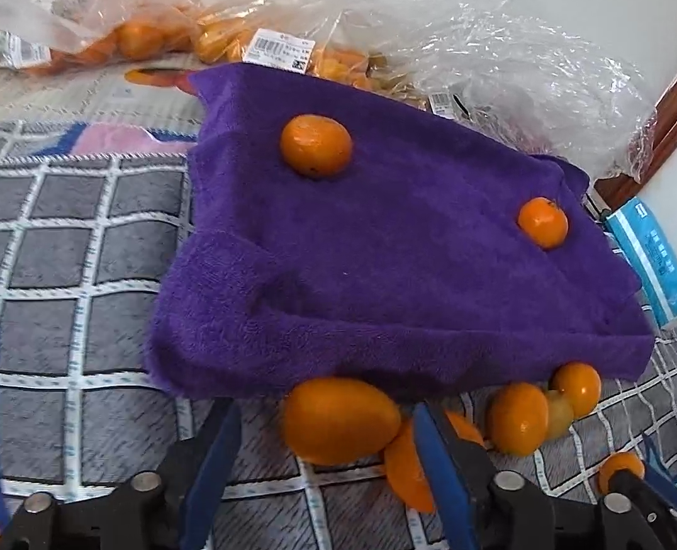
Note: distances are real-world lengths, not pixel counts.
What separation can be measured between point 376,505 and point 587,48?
0.378 m

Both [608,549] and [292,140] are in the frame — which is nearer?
[608,549]

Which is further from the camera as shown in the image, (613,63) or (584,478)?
(613,63)

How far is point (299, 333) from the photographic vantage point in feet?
0.389

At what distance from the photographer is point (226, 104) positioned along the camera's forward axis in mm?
191

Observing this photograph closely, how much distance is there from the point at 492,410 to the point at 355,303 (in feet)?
0.276

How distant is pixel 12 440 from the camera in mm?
85

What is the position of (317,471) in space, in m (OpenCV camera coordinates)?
(-0.007, 0.070, 0.126)

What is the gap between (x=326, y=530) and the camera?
4.41 inches

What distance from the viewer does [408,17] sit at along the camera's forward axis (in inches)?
12.42

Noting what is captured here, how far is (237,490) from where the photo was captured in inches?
4.42

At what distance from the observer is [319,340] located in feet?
0.400

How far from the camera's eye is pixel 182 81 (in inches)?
10.17

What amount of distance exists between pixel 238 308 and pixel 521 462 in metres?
0.157

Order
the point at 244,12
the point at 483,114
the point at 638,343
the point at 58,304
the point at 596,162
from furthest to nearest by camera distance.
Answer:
the point at 596,162 > the point at 483,114 > the point at 244,12 > the point at 638,343 > the point at 58,304

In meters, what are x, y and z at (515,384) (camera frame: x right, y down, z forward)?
(0.085, 0.051, 0.166)

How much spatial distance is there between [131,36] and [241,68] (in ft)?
0.426

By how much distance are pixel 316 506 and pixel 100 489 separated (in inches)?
2.89

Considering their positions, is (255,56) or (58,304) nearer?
(58,304)

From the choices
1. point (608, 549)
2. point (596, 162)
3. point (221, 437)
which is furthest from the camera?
point (596, 162)

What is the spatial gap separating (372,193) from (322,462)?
16.9 centimetres

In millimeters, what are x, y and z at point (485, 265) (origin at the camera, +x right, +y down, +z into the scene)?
(97, -7, 244)

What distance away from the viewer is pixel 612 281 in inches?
11.10
